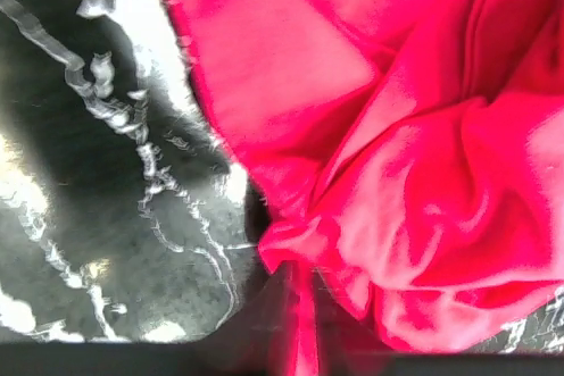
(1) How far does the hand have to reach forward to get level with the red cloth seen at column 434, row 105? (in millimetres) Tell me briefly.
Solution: 61 millimetres in the pointing direction.
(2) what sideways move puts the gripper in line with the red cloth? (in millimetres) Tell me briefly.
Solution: 51 millimetres right, approximately.
